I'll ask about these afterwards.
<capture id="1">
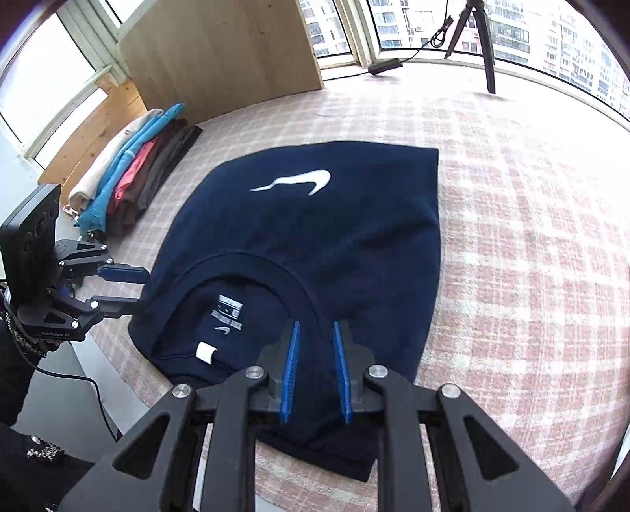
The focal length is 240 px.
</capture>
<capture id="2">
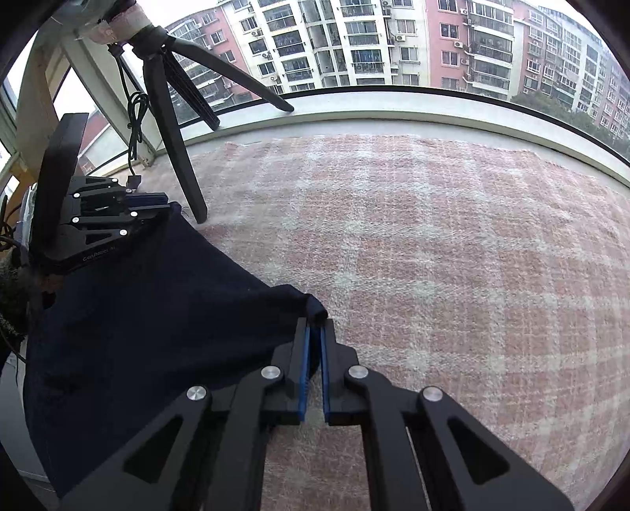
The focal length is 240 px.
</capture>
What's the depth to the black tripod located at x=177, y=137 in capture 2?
0.158 meters
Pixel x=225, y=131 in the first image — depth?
0.415 meters
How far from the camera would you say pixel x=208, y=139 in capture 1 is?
0.426 meters
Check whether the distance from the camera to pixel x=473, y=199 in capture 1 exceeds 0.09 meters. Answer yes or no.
Yes
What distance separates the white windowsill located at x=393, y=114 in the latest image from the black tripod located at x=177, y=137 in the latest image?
0.212 meters
